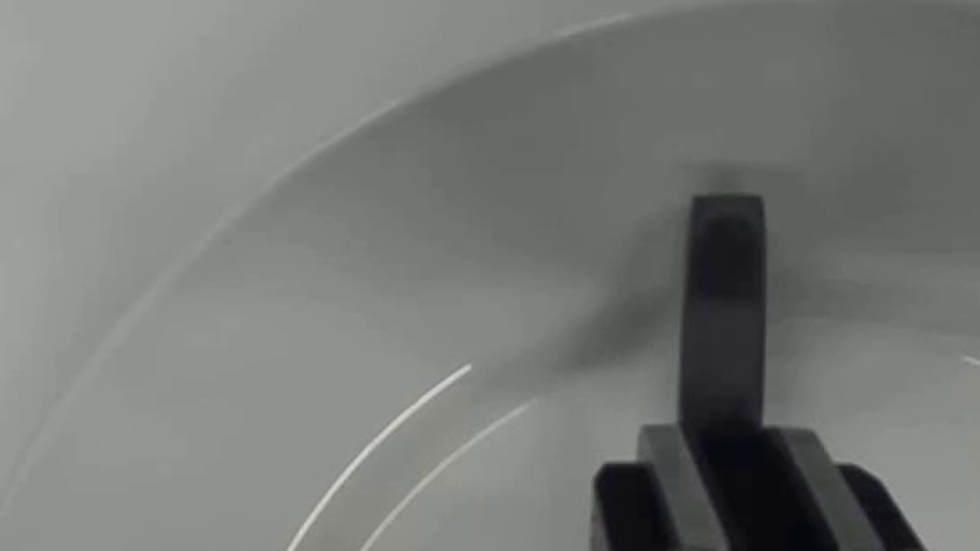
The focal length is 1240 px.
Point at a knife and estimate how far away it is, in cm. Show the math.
Pixel: (723, 310)
Edges: (719, 434), (727, 195)
Size in the image = √((727 - 719)² + (434 - 195)²) = 239 px
Real size ≈ 3.3 cm
Depth = focal length × real size / size in the image = 1240 × 3.3 / 239 = 17.1 cm
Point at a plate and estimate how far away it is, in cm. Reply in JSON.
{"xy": [142, 435], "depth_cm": 17.3}
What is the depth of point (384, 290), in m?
0.175
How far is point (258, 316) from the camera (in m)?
0.172
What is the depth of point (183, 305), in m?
0.169
